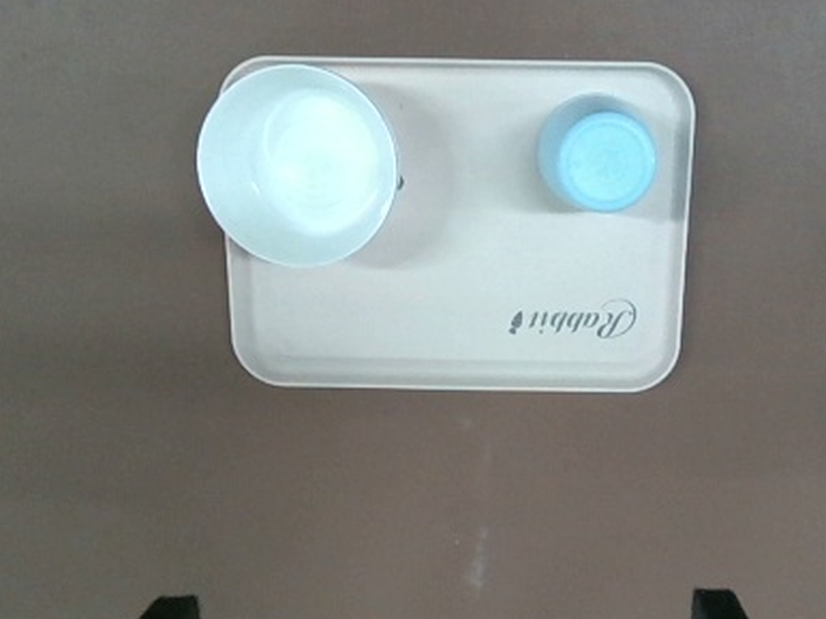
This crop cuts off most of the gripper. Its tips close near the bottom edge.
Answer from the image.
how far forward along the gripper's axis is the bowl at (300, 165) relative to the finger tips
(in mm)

Roughly 381 mm

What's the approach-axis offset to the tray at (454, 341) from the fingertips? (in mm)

Roughly 412 mm

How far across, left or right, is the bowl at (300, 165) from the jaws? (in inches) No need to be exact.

Left by 5 in

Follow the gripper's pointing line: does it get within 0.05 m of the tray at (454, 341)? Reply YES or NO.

YES

